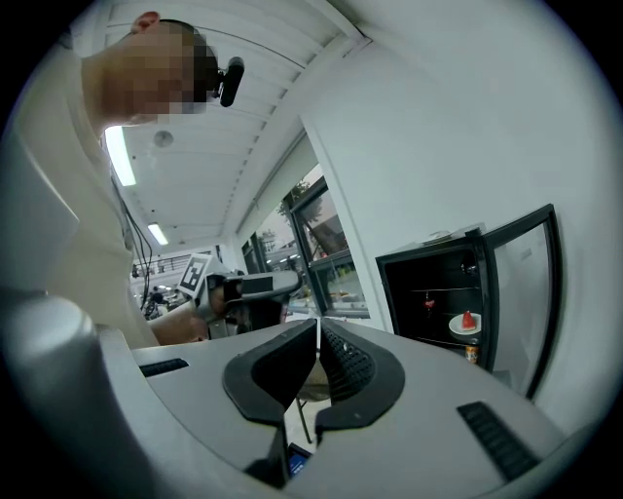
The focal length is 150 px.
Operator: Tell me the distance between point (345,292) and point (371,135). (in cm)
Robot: 156.3 centimetres
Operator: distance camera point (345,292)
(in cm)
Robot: 170.7 centimetres
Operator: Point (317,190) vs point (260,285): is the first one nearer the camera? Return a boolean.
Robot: False
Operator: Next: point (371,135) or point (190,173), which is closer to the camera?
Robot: Point (371,135)
